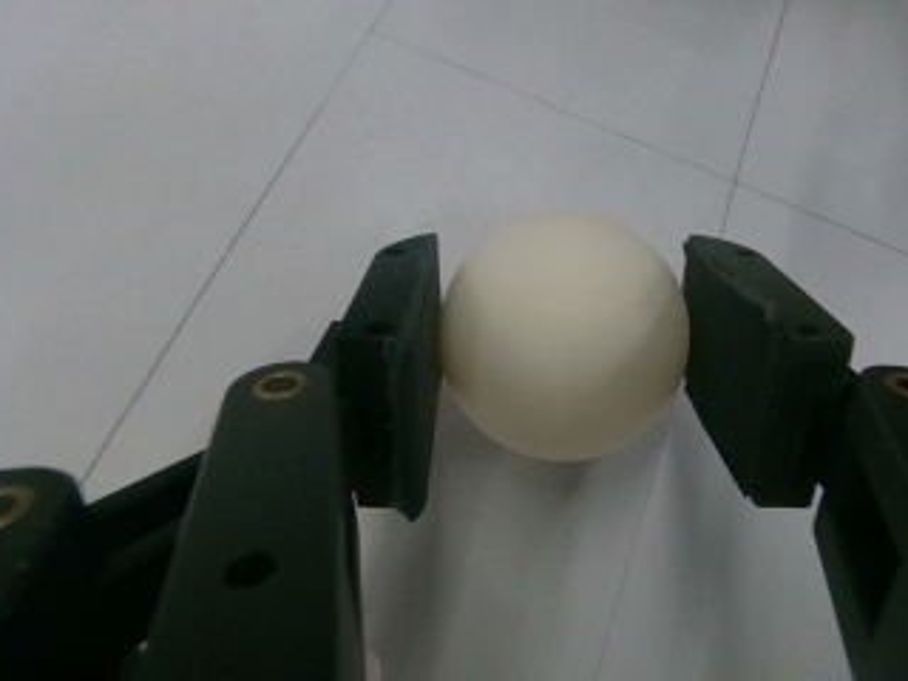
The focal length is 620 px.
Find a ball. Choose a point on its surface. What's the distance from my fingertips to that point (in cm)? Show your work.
Where the fingertips would meet: at (548, 313), depth ≈ 10.8 cm
Ball: at (566, 336), depth ≈ 7.7 cm
Forward = object depth - fingertip depth = 7.7 - 10.8 = -3.1 cm
Right of the fingertips ≈ 0.1 cm
Down from the fingertips ≈ 0.4 cm
Total distance = √(forward² + right² + down²) = √((-3.1)² + 0.1² + 0.4²) = 3.1 cm
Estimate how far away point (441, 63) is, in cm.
14.4
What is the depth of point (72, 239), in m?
0.116
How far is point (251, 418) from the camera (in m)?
0.067
